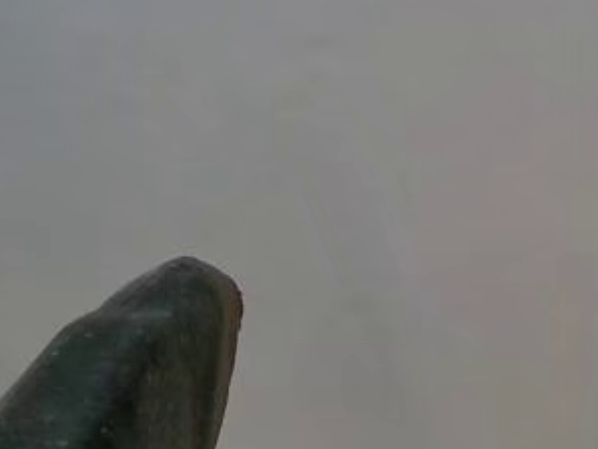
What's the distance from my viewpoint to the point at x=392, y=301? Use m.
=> 0.490 m.
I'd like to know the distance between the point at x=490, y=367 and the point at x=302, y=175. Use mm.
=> 184 mm.
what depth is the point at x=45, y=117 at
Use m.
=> 0.442 m.
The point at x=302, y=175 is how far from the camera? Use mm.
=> 447 mm.
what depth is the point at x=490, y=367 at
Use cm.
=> 51.3 cm.
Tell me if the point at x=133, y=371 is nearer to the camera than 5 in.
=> Yes.
